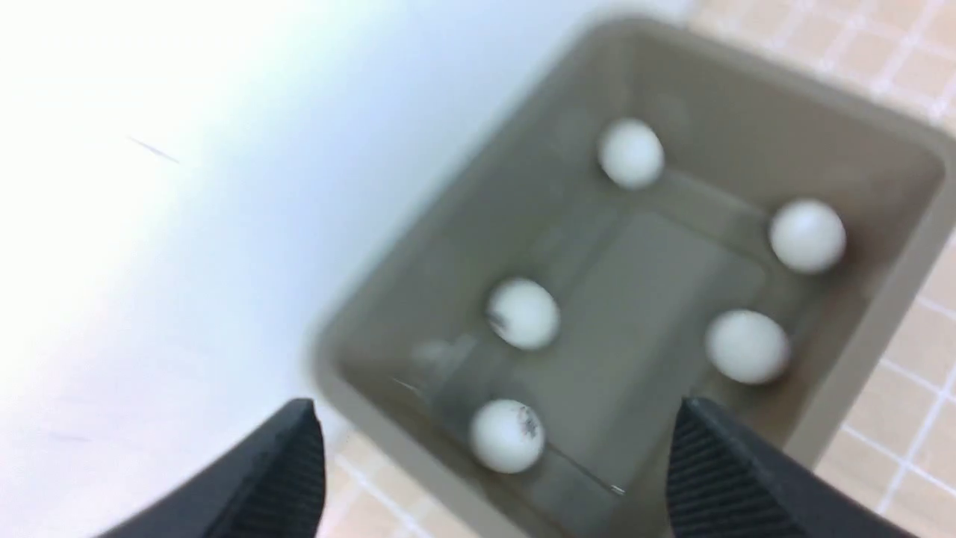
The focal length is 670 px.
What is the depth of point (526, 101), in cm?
40.4
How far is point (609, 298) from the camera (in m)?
0.448
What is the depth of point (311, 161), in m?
0.292
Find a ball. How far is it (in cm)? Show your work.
Position in the image: (745, 341)
Edges: (736, 380), (758, 313)
Size in pixels = sqrt((758 - 736)**2 + (380 - 313)**2) = 71 px
Physical size ~ 4.1 cm
Distance from the camera = focal length * physical size / size in pixels = 670 * 4.1 / 71 = 38.7 cm
